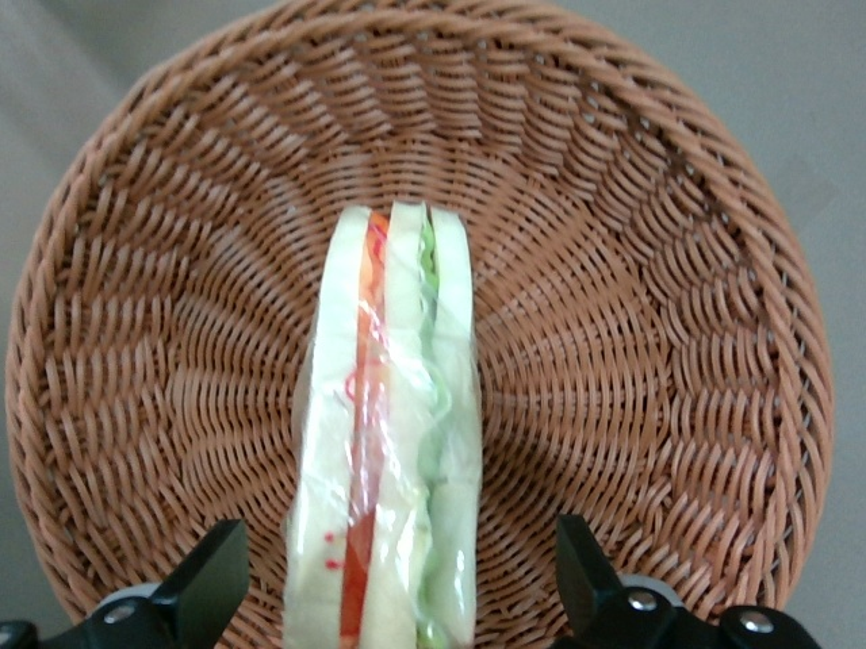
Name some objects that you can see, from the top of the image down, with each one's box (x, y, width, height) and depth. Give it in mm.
- brown wicker basket: [7, 0, 825, 648]; 214 mm
- wrapped sandwich: [284, 203, 198, 446]; 126 mm

